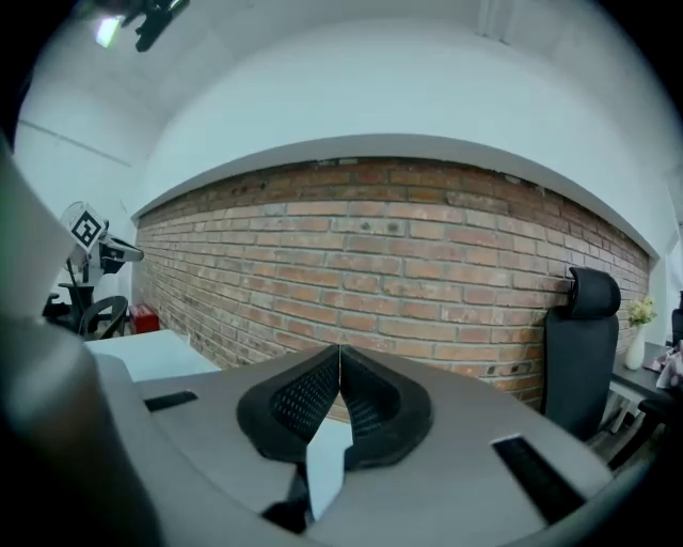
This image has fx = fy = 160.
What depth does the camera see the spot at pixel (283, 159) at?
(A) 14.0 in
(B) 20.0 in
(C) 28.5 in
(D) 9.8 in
(B)
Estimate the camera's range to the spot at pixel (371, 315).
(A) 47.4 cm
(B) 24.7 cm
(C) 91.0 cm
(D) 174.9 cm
(A)
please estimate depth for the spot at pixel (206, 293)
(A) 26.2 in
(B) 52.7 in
(A)
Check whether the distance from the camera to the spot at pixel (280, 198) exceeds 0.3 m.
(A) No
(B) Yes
(B)
